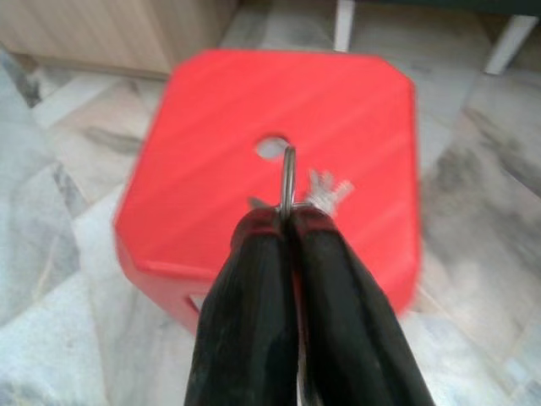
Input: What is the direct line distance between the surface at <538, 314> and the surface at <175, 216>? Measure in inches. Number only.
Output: 27.4
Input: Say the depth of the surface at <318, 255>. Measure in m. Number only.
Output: 0.068
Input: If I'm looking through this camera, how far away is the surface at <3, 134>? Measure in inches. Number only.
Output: 37.5
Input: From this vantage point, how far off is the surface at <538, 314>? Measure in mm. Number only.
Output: 630
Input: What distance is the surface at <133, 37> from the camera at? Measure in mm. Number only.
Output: 796
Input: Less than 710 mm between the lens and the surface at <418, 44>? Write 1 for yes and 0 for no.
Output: 0
